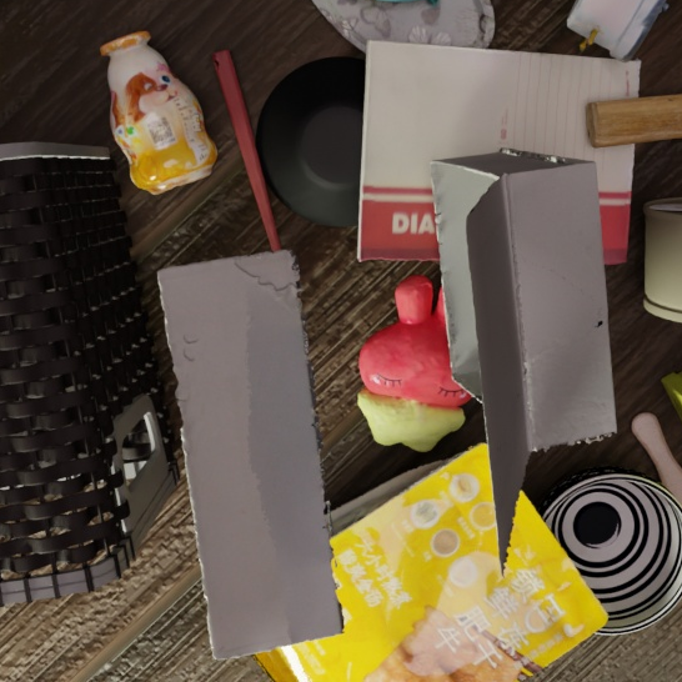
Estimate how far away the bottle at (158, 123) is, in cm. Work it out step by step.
Opposite edges: (123, 35), (182, 186)
True span: about 11.2 cm
Apparent span = sqrt((182 - 123)^2 + (186 - 35)^2) = 162 px
Focal length: about 1150 px
Depth = focal length * true span / apparent span = 1150 * 11.2 / 162 = 79.5 cm
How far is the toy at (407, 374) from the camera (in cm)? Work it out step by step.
Opposite edges: (397, 286), (442, 439)
True span: about 11.7 cm
Apparent span = sqrt((442 - 397)^2 + (439 - 286)^2) = 159 px
Depth = focal length * true span / apparent span = 1150 * 11.7 / 159 = 84.6 cm
